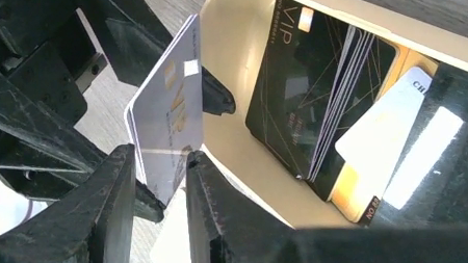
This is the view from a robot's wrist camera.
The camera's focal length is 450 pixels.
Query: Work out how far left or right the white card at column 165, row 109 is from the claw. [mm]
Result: Right 2 mm.
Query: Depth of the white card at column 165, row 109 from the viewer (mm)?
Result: 169 mm.
